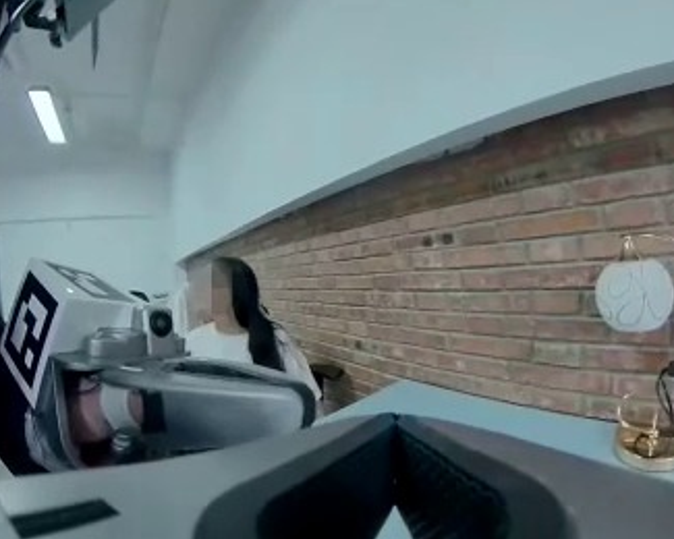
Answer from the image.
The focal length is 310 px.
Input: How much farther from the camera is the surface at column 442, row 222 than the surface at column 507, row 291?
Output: 15 centimetres.
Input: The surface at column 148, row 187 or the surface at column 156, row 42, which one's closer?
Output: The surface at column 156, row 42.
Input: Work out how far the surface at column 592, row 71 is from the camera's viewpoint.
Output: 36 centimetres.
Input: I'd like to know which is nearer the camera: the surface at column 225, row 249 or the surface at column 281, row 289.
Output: The surface at column 281, row 289.
